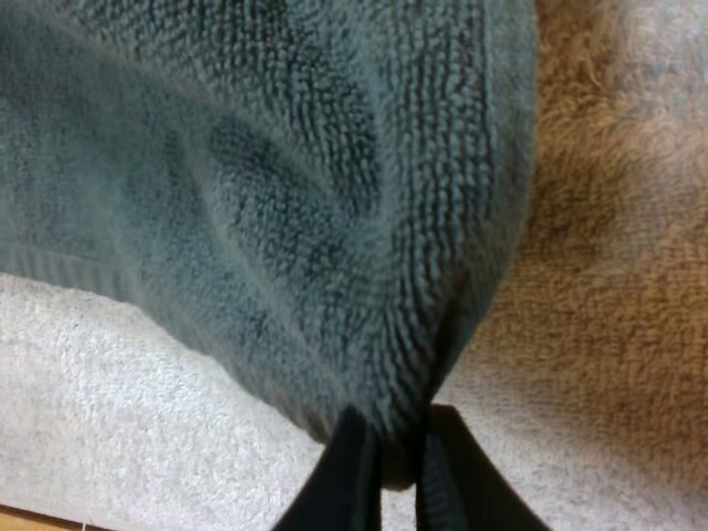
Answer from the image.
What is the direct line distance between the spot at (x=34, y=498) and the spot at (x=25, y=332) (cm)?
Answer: 7.3 centimetres
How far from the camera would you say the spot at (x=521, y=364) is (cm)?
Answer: 17.8 centimetres
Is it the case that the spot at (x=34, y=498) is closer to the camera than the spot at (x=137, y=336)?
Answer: no
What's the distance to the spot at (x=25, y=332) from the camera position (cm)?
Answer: 26.7 centimetres
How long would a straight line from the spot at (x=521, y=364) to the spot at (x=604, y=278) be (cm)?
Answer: 3.1 centimetres
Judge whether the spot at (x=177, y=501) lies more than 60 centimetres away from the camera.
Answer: no
